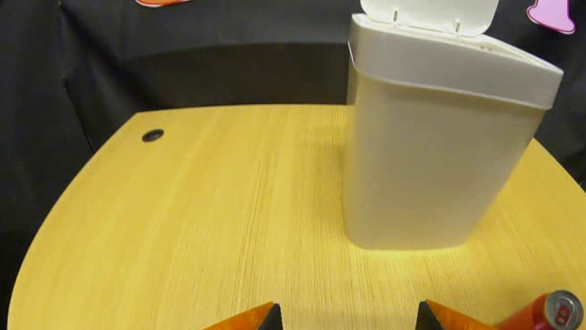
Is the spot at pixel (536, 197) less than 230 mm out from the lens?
no
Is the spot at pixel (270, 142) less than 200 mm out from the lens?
no
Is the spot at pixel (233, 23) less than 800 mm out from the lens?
yes
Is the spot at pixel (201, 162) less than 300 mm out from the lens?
no
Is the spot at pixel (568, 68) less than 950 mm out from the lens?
yes
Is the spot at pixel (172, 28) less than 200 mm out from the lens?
no
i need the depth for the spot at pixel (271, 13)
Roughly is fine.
474 mm
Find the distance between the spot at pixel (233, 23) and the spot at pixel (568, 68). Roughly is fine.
780 mm
